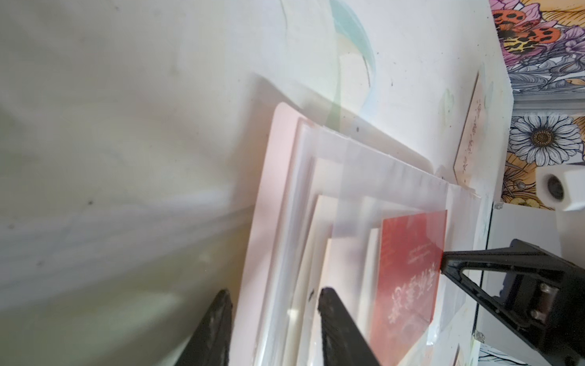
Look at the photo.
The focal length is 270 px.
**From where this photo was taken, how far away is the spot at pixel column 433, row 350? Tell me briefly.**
Depth: 34.3 cm.

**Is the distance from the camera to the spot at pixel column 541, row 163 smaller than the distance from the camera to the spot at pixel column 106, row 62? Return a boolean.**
false

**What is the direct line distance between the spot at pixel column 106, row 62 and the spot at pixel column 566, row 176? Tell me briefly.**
They're about 30.4 cm apart.

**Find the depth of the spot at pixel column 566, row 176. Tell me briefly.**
21.9 cm from the camera.

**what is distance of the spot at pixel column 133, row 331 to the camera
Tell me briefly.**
Its depth is about 8.0 cm.

